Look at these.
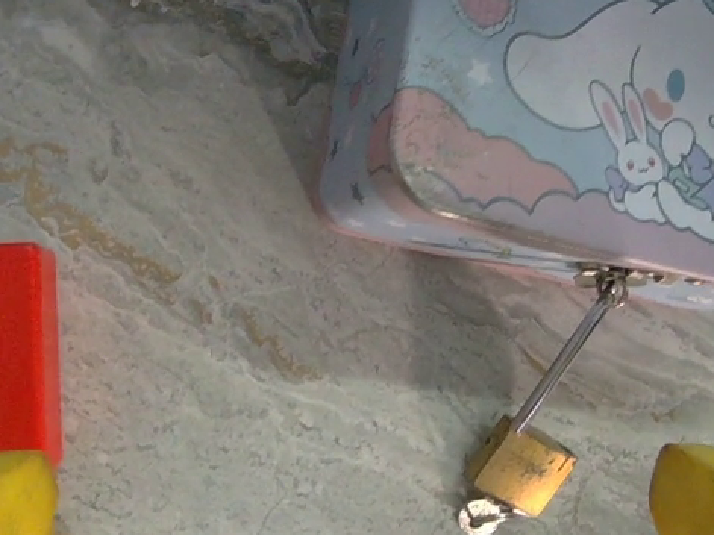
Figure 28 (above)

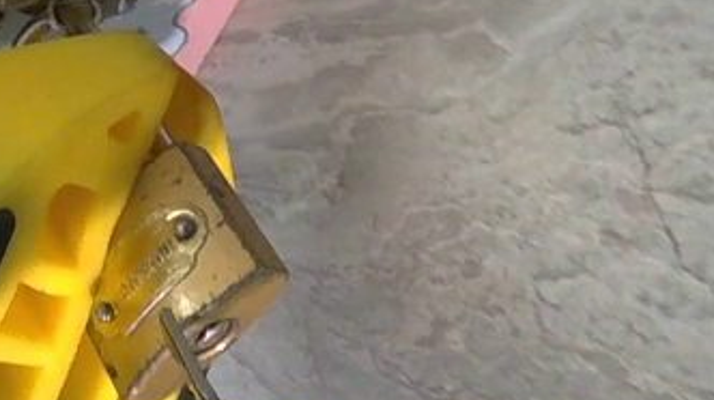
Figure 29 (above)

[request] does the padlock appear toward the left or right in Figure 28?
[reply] right
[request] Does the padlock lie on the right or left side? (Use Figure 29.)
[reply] left
